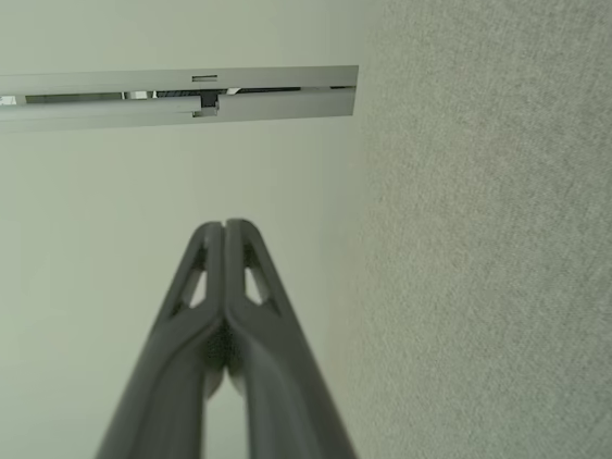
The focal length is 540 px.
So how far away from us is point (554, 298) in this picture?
It's 21.4 centimetres away.
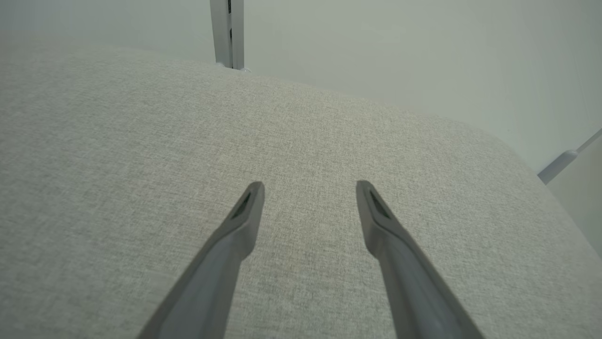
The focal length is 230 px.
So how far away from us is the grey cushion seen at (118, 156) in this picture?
It's 16.4 centimetres away.
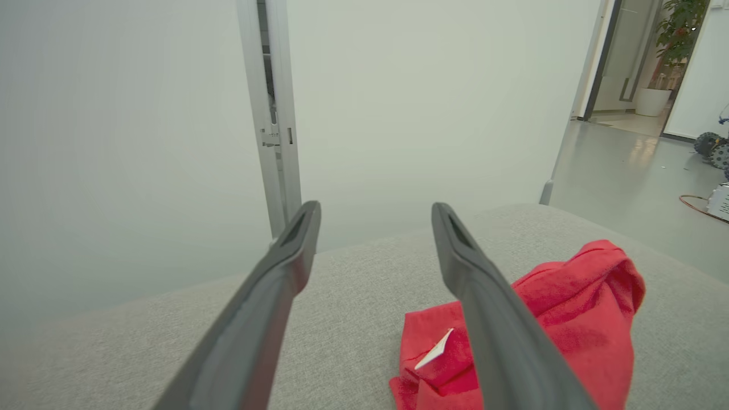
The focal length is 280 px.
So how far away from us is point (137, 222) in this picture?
It's 52.7 centimetres away.
